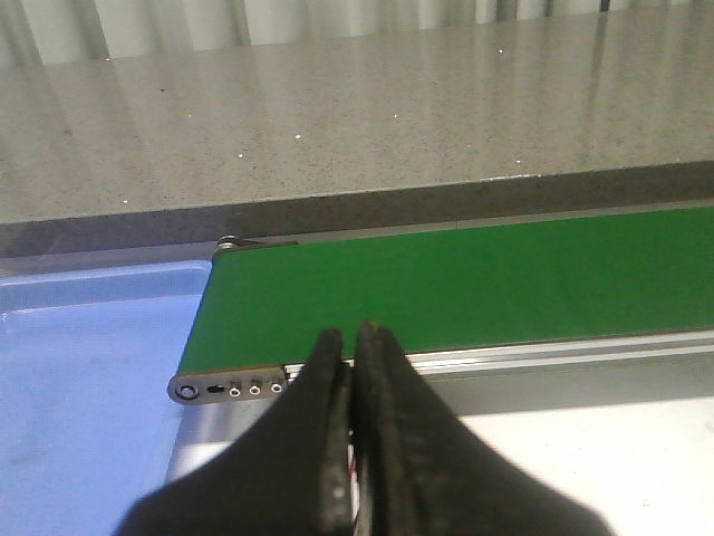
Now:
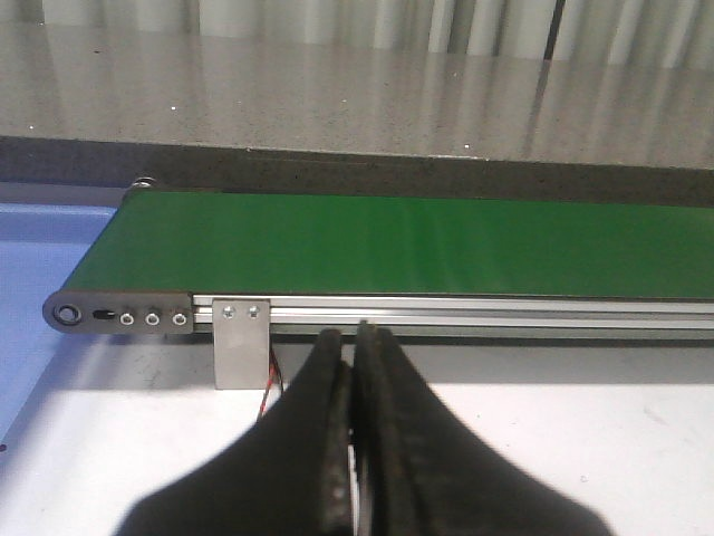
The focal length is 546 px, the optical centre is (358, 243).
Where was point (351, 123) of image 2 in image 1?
[404, 147]
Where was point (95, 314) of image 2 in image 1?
[209, 389]
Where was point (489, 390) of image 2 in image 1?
[555, 416]
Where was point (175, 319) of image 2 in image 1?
[273, 388]
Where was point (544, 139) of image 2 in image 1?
[599, 137]
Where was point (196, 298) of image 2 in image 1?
[288, 368]
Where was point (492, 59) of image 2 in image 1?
[544, 23]
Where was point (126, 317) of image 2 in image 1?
[233, 391]
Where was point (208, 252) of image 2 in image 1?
[291, 317]
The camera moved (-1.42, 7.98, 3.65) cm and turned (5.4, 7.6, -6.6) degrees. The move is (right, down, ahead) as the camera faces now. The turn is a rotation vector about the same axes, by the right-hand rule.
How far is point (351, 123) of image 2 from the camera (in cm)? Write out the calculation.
In image 1: (404, 147)
Lens distortion: small
Without the rotation = (404, 147) rotated by (-5.4, -7.6, 6.6) degrees = (339, 201)
Disparity in y = 201 - 123 = 78 px
Pixels from centre = 201 - 243 = -42 px
Depth = (focal length * move down - pixels from centre * move ahead) / disparity = (546 * 7.98 - (-42) * 3.65) / 78 = (4357.08 - (-153.3)) / 78 = 4510.38 / 78 = 57.8 cm
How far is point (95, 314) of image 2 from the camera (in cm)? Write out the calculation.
In image 1: (209, 389)
Lens distortion: small
Without the rotation = (209, 389) rotated by (-5.4, -7.6, 6.6) degrees = (101, 430)
Disparity in y = 430 - 314 = 116 px
Pixels from centre = 430 - 243 = 187 px
Depth = (focal length * move down - pixels from centre * move ahead) / disparity = (546 * 7.98 - 187 * 3.65) / 116 = (4357.08 - 682.55) / 116 = 3674.53 / 116 = 31.7 cm
